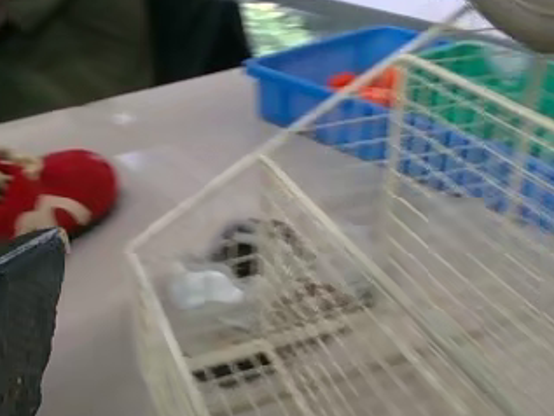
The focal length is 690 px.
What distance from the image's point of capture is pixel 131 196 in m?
0.556

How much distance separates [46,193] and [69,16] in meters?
0.480

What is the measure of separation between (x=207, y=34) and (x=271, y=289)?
0.583m

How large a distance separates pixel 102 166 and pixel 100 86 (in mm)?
419

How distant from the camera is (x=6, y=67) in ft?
2.885

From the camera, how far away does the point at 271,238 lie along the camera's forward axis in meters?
0.373

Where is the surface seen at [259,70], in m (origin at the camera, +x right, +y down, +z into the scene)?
(-0.018, -0.138, 0.683)

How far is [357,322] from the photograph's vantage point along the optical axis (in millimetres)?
400

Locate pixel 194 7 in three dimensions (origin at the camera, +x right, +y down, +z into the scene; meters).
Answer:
(-0.110, -0.267, 0.901)

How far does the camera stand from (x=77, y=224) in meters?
0.499

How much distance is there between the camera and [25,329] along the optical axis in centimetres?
8.6

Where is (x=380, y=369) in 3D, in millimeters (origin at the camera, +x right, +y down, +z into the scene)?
(55, 87, 376)

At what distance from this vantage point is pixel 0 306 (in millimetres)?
79

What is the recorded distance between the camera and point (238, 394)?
1.190ft

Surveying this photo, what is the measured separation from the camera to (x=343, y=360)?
38.2 cm
